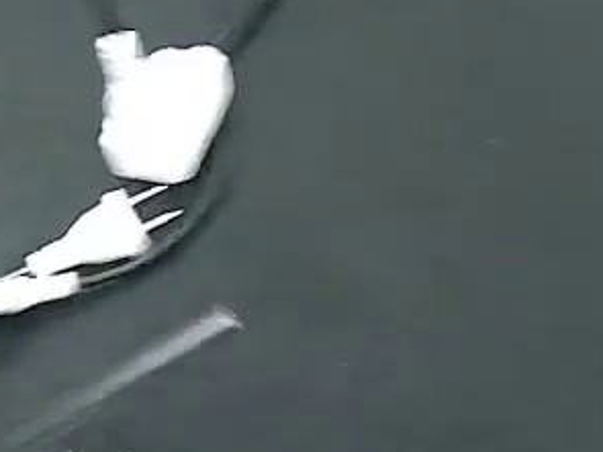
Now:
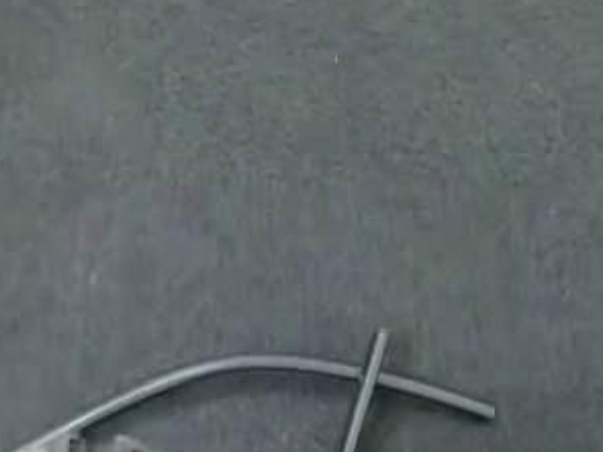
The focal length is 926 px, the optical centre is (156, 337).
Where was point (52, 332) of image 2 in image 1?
[314, 424]
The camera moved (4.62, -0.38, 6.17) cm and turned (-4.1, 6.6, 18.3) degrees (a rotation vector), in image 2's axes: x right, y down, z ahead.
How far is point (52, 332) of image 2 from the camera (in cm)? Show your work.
Same point in image 1: (314, 424)
Lens distortion: small
With the camera's turn undone = (314, 424) rotated by (4.1, -6.6, -18.3) degrees = (216, 321)
Shift in x = 216 - 52 = 164 px
Pixels from centre = 216 - 156 = 60 px
Depth = (focal length * move right - pixels from centre * move ahead) / shift = (926 * 4.62 - 60 * 6.17) / 164 = (4278.12 - 370.2) / 164 = 3907.92 / 164 = 23.8 cm
